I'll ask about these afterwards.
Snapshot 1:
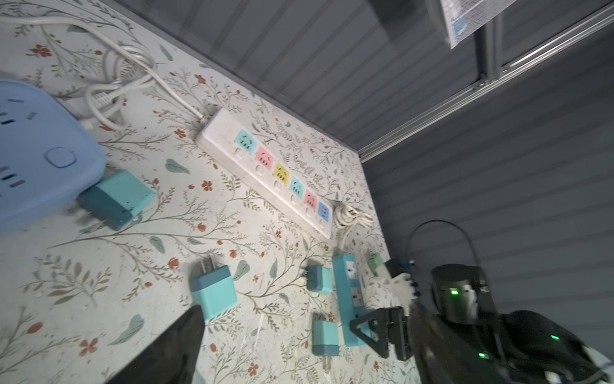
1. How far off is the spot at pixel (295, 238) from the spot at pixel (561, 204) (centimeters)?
67.2 cm
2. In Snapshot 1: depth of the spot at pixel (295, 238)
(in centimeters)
42.3 cm
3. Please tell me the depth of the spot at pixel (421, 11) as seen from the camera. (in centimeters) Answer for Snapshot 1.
45.4 cm
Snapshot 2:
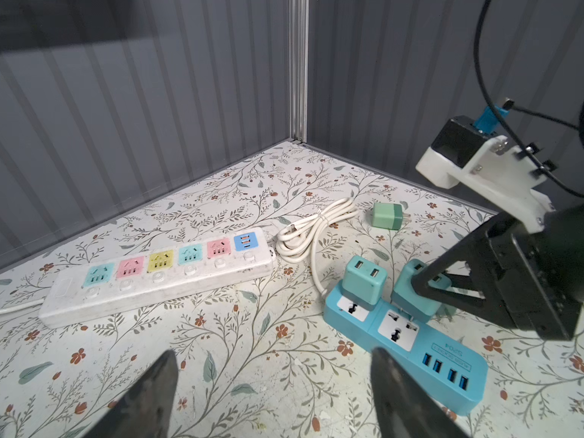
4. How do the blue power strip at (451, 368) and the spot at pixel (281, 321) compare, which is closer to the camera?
the blue power strip at (451, 368)
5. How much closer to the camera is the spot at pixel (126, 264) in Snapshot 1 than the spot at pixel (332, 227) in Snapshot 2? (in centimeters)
23.6 cm
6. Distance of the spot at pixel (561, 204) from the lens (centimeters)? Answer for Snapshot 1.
54.8 cm
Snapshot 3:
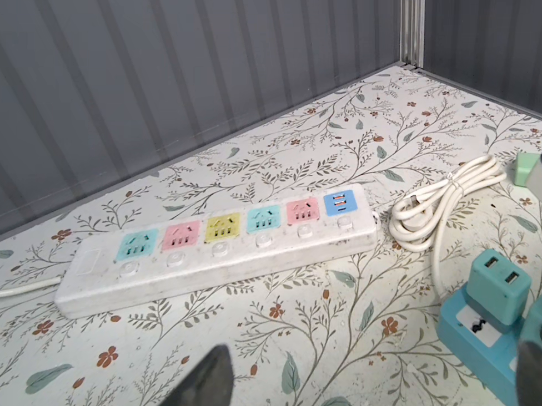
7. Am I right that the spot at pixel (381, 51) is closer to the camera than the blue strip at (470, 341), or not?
no
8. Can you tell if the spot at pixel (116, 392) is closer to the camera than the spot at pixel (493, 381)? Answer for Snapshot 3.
no
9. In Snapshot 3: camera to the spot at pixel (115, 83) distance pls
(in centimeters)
55.7 cm
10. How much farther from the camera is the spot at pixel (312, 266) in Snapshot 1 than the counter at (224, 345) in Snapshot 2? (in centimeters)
10.7 cm
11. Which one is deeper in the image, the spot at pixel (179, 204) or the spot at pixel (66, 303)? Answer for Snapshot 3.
the spot at pixel (179, 204)
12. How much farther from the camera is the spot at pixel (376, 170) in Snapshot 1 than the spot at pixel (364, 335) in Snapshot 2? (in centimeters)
60.3 cm
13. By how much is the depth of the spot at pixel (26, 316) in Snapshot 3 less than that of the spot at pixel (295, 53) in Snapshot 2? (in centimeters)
24.4 cm
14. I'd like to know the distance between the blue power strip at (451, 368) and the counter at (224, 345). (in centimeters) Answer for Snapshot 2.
23.7 cm
